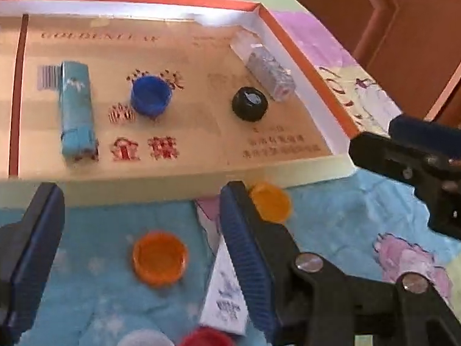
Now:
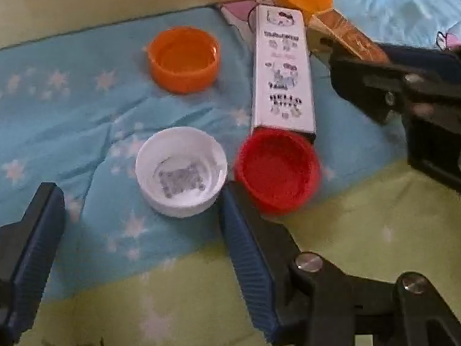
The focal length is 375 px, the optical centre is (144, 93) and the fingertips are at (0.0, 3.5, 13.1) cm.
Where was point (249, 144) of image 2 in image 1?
[194, 338]
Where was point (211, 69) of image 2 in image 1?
[178, 273]
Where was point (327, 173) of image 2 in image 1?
out of view
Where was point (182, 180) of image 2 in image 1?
out of view
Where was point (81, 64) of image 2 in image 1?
[78, 244]
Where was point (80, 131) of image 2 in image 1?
[72, 305]
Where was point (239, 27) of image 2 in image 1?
[207, 229]
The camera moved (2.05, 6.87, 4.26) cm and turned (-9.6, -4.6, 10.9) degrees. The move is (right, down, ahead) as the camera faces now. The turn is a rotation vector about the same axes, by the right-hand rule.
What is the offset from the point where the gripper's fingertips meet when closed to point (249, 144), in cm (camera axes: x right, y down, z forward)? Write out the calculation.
Match in image 1: (194, 338)
Lens distortion: too large to triangulate
Depth ~ 12.7 cm
Right of the camera ~ 3.7 cm
Down from the camera ~ 1.8 cm
From the fingertips = (right, down, depth) - fingertips = (3.7, 1.8, 12.7) - (0.0, 3.5, 13.1) = (3.7, -1.7, -0.4) cm
Between the fingers? maybe
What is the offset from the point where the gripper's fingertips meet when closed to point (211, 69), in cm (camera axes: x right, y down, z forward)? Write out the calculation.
Match in image 1: (178, 273)
Lens distortion: too large to triangulate
Depth ~ 15.0 cm
Right of the camera = (x - centre x) * depth / focal length = (211 - 144) * 15.0 / 375 = 2.7 cm
Down from the camera = (y - centre y) * depth / focal length = (69 - 93) * 15.0 / 375 = -1.0 cm
From the fingertips = (right, down, depth) - fingertips = (2.7, -1.0, 15.0) - (0.0, 3.5, 13.1) = (2.7, -4.5, 1.9) cm
Between the fingers? no
